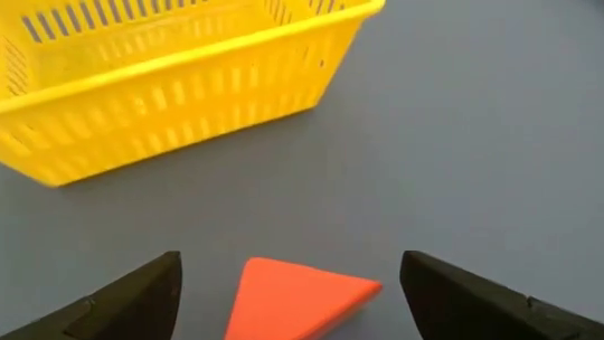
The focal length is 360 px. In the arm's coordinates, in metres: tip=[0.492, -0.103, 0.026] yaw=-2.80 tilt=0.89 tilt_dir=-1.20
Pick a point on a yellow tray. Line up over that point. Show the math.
Yellow tray: pixel (121, 77)
Where the gripper would land: (290, 265)
Error right in the picture ≈ -0.049 m
Error up in the picture ≈ 0.046 m
Picture right, in the arm's axes = (cos(yaw), sin(yaw)) = (cos(-2.80), sin(-2.80)) = (-0.942, -0.335)
Picture up, in the arm's axes = (-sin(yaw), cos(yaw)) = (0.335, -0.942)
Move = error right × picture right + error up × picture up = -0.049 × (-0.942, -0.335) + 0.046 × (0.335, -0.942) = (0.062, -0.027) m
Target = tip + move = (0.492, -0.103) + (0.062, -0.027) = (0.554, -0.130) m
Length of the move = √(0.062² + (-0.027)²) = 0.068 m
Lined up before the move (within 0.02 m)? 0.068 ≥ 0.02, so no
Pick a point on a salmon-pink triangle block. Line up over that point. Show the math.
Salmon-pink triangle block: pixel (284, 319)
Where the gripper would land: (290, 265)
Error right in the picture ≈ -0.003 m
Error up in the picture ≈ -0.017 m
Picture right, in the arm's axes = (cos(yaw), sin(yaw)) = (cos(-2.80), sin(-2.80)) = (-0.942, -0.335)
Picture up, in the arm's axes = (-sin(yaw), cos(yaw)) = (0.335, -0.942)
Move = error right × picture right + error up × picture up = -0.003 × (-0.942, -0.335) + (-0.017) × (0.335, -0.942) = (-0.003, 0.017) m
Target = tip + move = (0.492, -0.103) + (-0.003, 0.017) = (0.489, -0.086) m
Length of the move = √((-0.003)² + 0.017²) = 0.017 m
Lined up before the move (within 0.02 m)? 0.017 < 0.02, so yes
